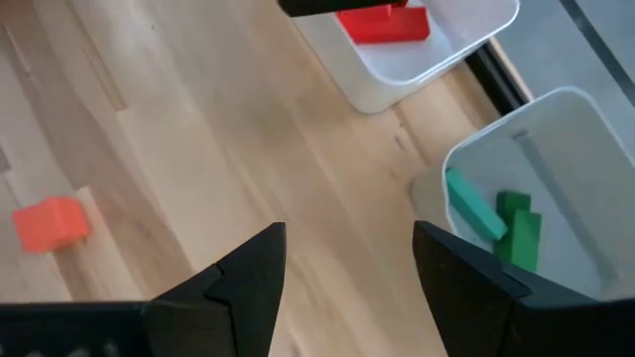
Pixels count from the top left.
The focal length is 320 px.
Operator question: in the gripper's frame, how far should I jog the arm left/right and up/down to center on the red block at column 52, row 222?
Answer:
20.8cm left, then 5.5cm down.
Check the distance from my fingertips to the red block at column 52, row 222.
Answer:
Around 24.1cm.
